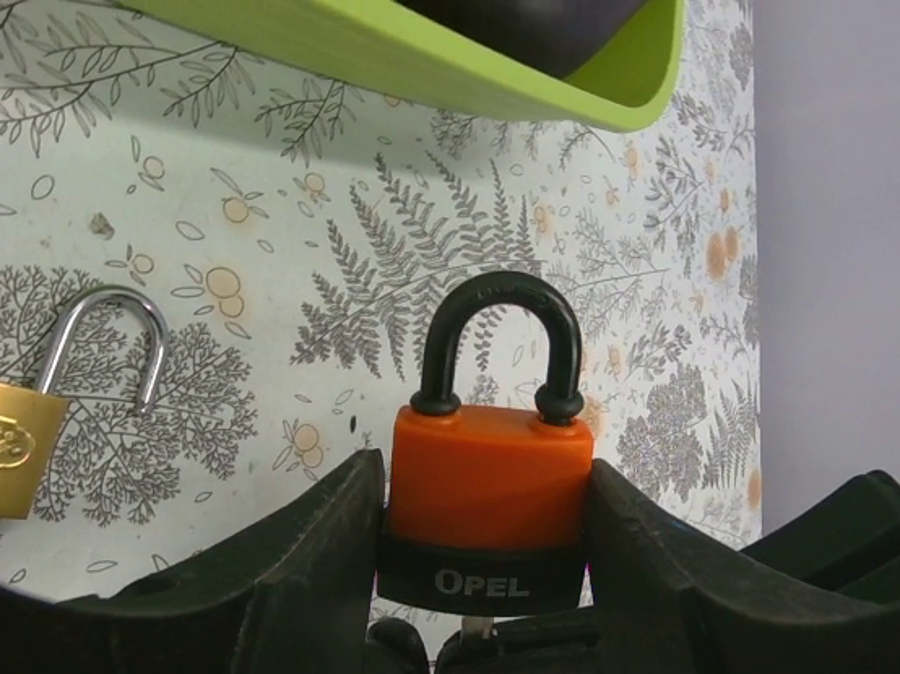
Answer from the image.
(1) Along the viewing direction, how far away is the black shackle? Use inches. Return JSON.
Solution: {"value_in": 5.0}
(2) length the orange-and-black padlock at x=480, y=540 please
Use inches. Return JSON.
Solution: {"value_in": 2.7}
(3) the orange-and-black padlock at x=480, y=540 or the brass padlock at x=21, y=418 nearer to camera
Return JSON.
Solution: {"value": "orange-and-black padlock"}
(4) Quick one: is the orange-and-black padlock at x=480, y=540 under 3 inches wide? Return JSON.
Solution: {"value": true}
